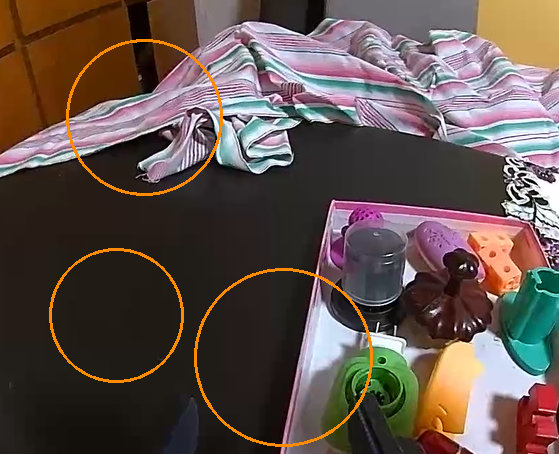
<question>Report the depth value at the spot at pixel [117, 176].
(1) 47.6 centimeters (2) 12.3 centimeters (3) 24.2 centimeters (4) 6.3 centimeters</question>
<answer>(1) 47.6 centimeters</answer>
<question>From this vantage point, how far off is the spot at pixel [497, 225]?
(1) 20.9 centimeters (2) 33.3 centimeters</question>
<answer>(2) 33.3 centimeters</answer>
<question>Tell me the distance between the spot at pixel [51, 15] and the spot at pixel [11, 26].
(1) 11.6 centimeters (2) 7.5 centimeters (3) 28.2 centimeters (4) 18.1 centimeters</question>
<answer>(1) 11.6 centimeters</answer>
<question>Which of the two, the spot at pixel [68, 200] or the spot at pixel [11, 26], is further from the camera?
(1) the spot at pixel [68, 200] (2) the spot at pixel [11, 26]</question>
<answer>(2) the spot at pixel [11, 26]</answer>
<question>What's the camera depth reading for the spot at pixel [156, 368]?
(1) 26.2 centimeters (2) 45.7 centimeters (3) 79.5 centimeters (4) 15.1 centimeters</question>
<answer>(1) 26.2 centimeters</answer>
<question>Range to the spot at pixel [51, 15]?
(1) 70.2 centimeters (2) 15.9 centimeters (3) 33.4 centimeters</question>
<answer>(1) 70.2 centimeters</answer>
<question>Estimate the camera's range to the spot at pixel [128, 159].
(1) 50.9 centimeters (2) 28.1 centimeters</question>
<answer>(1) 50.9 centimeters</answer>
